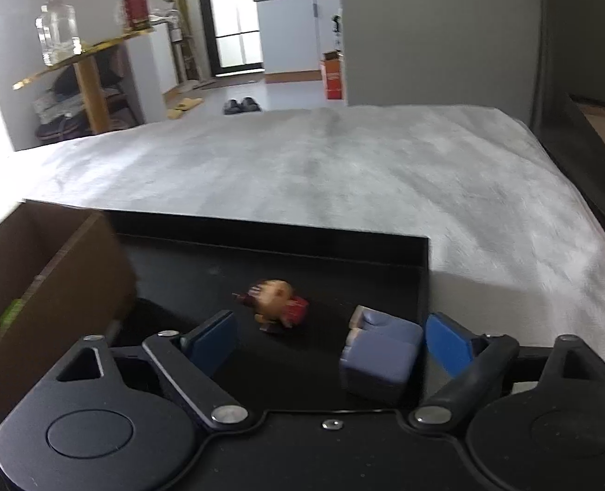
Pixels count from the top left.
### how far between the purple toy couch at pixel (381,351) and the small figurine at pixel (277,305)
[cm]
About 8.8 cm

### What distance separates the black tray at pixel (277,242) from the camera in cm?
About 32.4 cm

### From the camera, how far is the small figurine at pixel (277,305) in cm?
About 25.1 cm

### Find the depth of the purple toy couch at pixel (381,351). [cm]
About 19.3 cm

### What is the distance between the camera and pixel (378,322) in cm?
About 20.8 cm

### I want to know how far pixel (174,435) is from the camera. [cm]
About 5.0 cm

### How far are pixel (503,44) and the black tray at pixel (277,242) from each other in cm?
About 157.0 cm

### Is pixel (344,290) more than 70 cm from where the picture was taken? Return a boolean.
False

